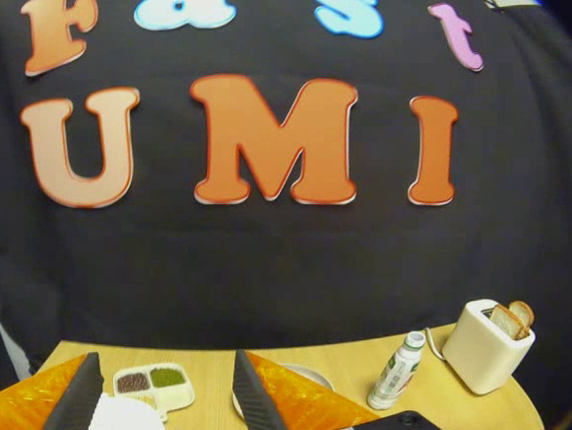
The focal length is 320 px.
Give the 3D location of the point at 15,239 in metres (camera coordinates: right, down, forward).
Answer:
(-0.751, 0.072, 0.640)

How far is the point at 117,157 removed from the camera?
1.982 ft

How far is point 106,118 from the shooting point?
0.58 metres

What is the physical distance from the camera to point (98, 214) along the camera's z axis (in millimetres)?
636

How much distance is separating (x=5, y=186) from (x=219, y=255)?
24.93 inches

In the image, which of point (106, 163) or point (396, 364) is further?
point (106, 163)

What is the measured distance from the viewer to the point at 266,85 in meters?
0.60

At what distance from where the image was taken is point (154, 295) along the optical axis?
697 mm

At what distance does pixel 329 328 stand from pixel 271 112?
598 millimetres

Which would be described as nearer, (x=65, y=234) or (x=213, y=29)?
(x=213, y=29)

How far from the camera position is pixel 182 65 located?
56.9 cm

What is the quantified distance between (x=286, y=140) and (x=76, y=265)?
630 millimetres

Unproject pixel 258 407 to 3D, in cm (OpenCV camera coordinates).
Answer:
(-0.3, 8.5, 10.4)

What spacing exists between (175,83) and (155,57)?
86 millimetres

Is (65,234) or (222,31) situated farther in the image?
(65,234)

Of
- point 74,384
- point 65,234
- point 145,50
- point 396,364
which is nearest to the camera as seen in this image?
point 74,384

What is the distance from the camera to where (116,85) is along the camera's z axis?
1.843 ft

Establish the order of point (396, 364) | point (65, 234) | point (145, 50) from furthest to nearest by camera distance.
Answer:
point (65, 234) > point (145, 50) > point (396, 364)

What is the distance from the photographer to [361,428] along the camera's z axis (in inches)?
2.98

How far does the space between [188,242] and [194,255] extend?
0.04m

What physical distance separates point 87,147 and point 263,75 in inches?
17.18

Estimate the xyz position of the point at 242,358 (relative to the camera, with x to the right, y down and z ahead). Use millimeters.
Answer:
(-16, 78, 137)

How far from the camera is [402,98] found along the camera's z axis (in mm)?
642
